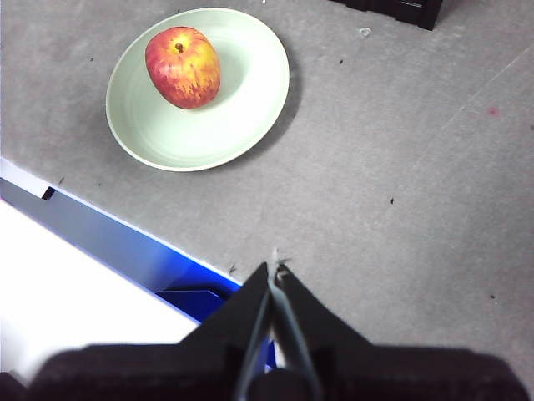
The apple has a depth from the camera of 352 millimetres.
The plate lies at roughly 404 millimetres from the camera.
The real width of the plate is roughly 200 millimetres.
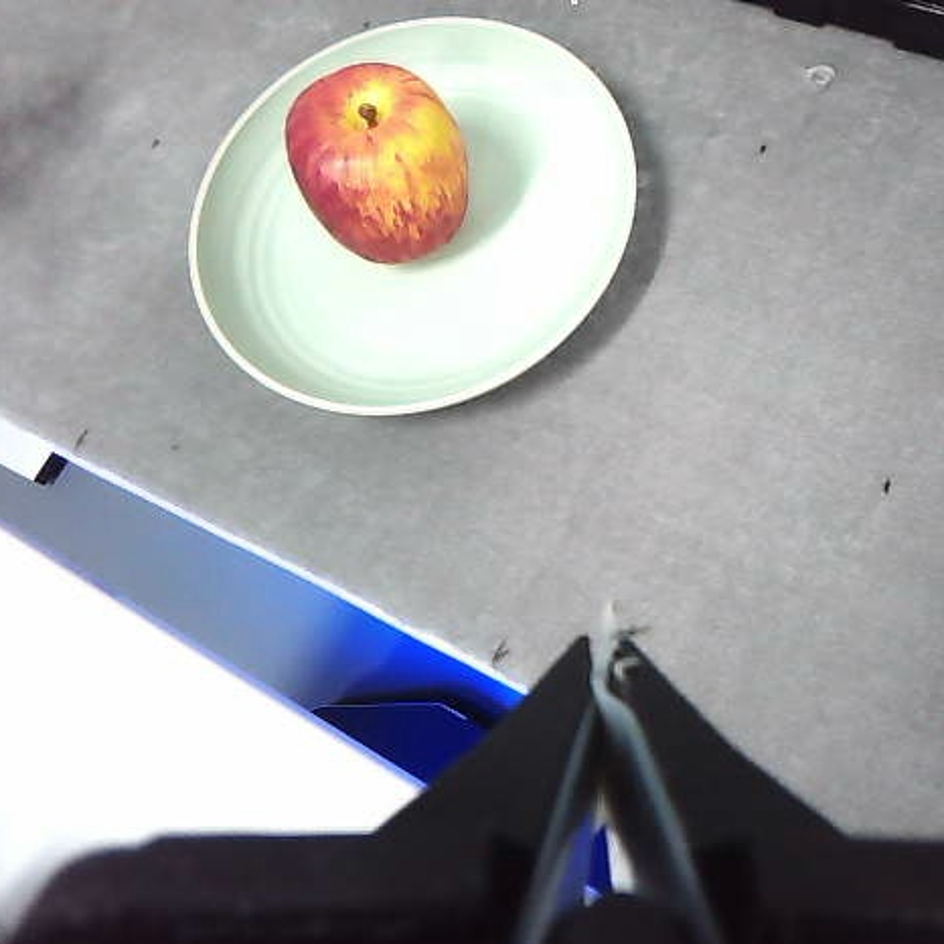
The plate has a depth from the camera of 402 millimetres.
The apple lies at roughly 351 millimetres from the camera.
